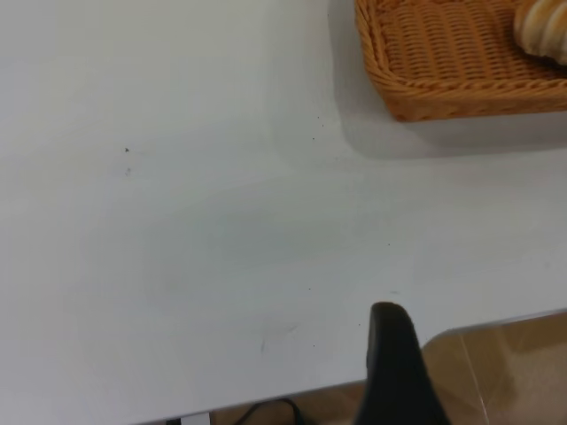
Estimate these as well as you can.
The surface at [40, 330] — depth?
429 mm

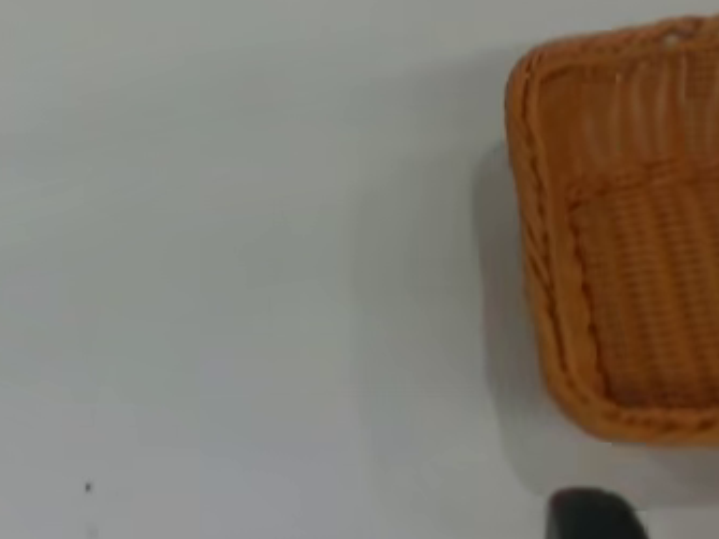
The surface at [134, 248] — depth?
672 mm

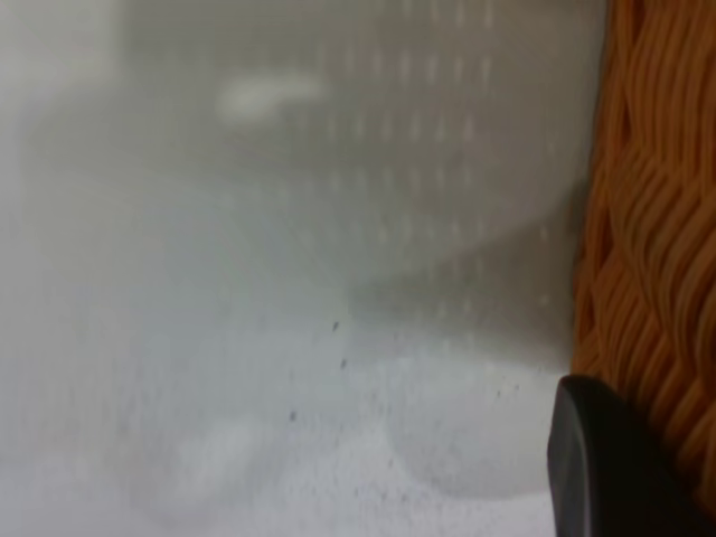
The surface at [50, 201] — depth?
134 mm

